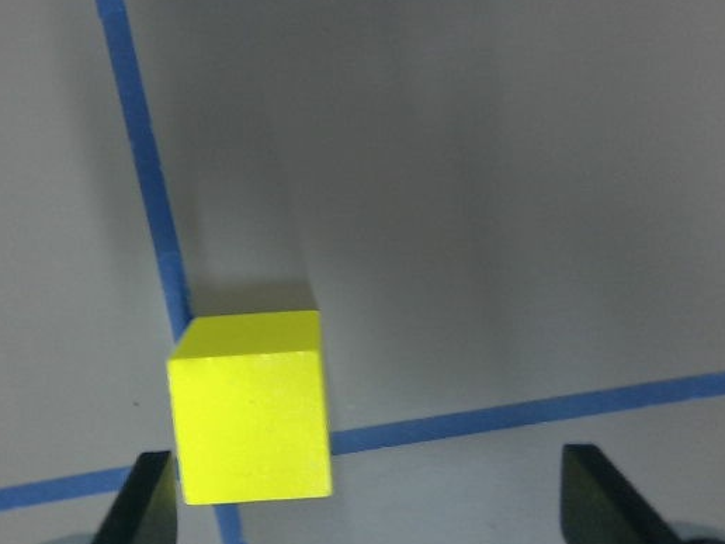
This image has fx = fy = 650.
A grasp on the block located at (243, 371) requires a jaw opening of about 0.049 metres.
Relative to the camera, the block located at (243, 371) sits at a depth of 0.211 metres.
